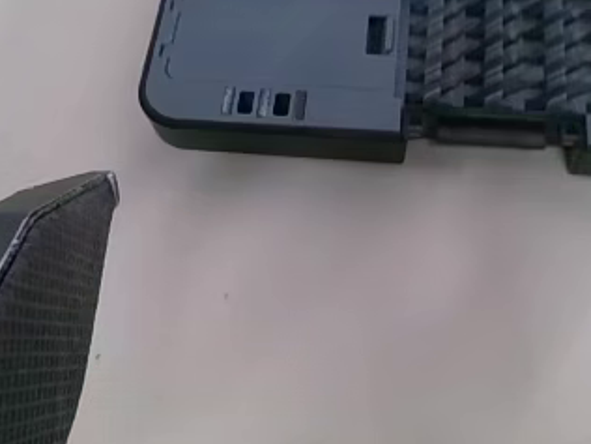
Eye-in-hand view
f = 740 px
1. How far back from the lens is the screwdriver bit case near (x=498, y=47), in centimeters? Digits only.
21.0
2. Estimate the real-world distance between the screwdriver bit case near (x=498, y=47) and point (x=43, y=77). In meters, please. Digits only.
0.145
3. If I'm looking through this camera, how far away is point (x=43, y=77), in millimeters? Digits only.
240
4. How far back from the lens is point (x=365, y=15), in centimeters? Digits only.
21.8
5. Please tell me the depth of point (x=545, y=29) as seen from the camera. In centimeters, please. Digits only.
21.2
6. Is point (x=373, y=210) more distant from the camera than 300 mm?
no
